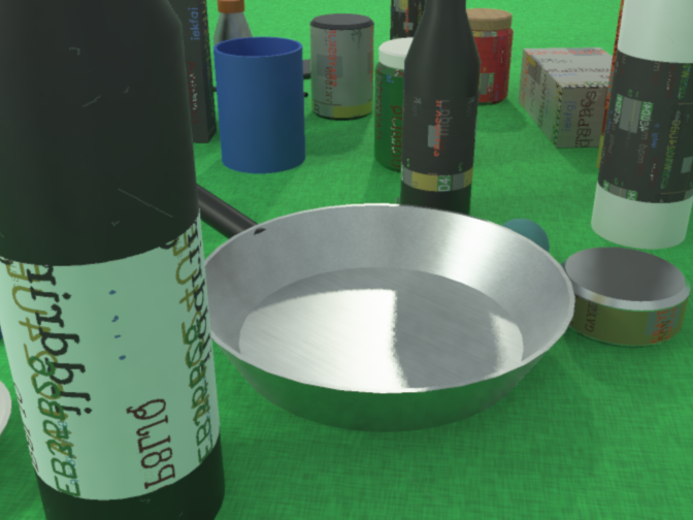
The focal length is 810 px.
1. What depth does the camera see the box near [566, 93] at in inches?
roughly 33.1 inches
2. Straight-line distance, the can near [341, 66] to the mug near [260, 103] in inches?
roughly 7.1 inches
3. Which of pixel [541, 122] or the mug near [260, 103] is the shorter distance from the camera?
the mug near [260, 103]
4. which one is more distant pixel [370, 293] or the can near [341, 66]
the can near [341, 66]
5. Which one is deeper in the image, pixel [172, 387] or pixel [416, 298]?
pixel [416, 298]
6. How far does pixel [218, 440] lie from the point of view of this shot in inches?
roughly 15.5 inches
